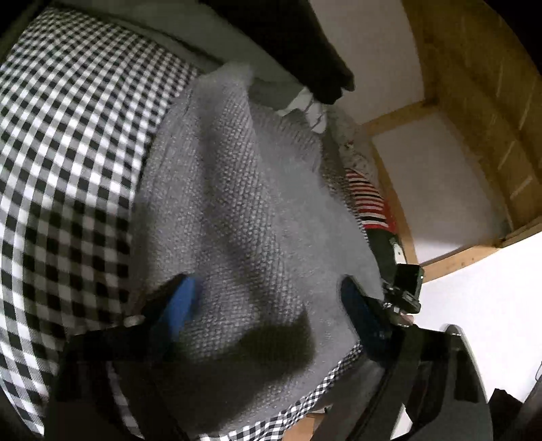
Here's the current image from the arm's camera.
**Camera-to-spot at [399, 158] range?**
116.2 cm

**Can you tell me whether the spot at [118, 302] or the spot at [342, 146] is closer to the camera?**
The spot at [118, 302]

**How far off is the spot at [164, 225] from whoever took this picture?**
13.0 cm

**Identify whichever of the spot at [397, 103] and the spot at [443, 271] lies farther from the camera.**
The spot at [397, 103]

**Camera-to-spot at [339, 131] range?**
101.4 cm

